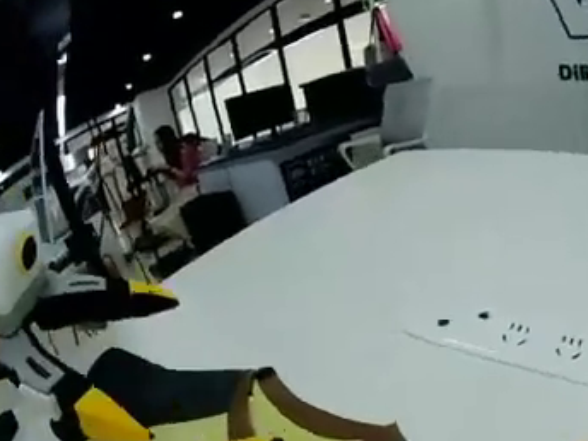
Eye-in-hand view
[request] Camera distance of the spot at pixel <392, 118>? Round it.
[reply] approximately 2.1 m
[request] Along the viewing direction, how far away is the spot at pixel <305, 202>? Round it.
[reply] approximately 0.7 m
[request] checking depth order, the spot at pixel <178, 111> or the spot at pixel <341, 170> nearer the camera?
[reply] the spot at pixel <341, 170>
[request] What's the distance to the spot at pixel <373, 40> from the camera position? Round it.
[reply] approximately 2.2 m
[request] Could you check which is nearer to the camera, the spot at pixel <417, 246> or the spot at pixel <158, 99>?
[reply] the spot at pixel <417, 246>
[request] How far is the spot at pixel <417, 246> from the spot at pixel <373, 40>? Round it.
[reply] approximately 2.3 m
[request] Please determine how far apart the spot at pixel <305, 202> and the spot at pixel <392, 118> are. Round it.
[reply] approximately 1.6 m
